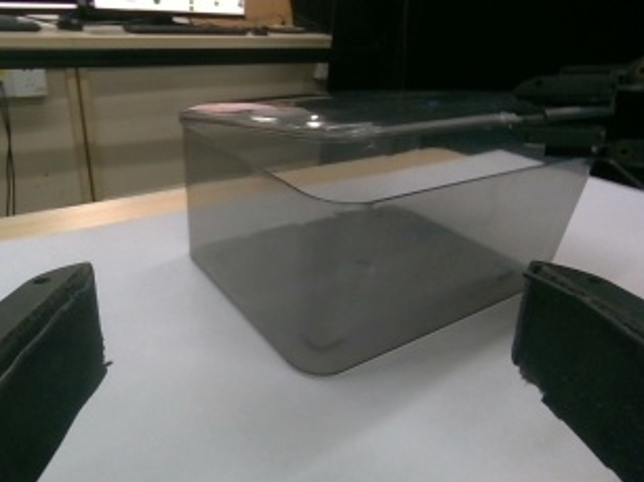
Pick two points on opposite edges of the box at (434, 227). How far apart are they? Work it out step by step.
Physical span ≈ 25.1 cm
Edge pixels: (189, 243), (568, 219)
Apparent span = √((568 − 189)² + (243 − 219)²) = 380 px
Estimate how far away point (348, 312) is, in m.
0.219
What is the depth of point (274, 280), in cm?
23.6
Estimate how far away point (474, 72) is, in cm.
126.4
